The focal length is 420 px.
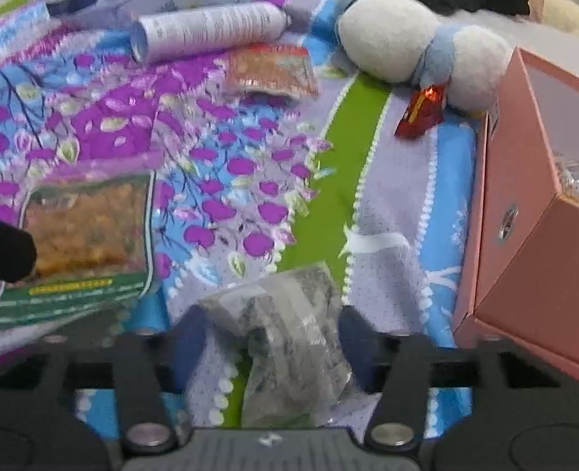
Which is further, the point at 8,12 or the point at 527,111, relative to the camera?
the point at 8,12

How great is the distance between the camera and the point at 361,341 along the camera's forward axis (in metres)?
0.101

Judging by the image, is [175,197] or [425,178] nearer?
[175,197]

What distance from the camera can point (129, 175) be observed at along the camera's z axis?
27.3 centimetres

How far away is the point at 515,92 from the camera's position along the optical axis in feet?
0.999

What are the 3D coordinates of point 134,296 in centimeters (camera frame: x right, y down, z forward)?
(-8.1, 3.3, 20.6)

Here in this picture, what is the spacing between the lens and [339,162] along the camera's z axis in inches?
13.85

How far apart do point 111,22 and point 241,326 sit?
17.18 inches

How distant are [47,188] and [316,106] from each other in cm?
27.5

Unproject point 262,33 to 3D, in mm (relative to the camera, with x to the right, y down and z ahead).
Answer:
(-33, -266, 502)

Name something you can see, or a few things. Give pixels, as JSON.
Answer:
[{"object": "clear packet", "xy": [285, 334]}]

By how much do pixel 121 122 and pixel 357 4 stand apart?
340 mm

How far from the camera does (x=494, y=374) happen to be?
7.2cm

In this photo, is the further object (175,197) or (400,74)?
(400,74)

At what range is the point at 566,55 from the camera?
0.644 m

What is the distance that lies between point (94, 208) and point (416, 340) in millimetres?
223

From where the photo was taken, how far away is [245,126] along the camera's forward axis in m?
0.376

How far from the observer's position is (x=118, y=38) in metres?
0.434
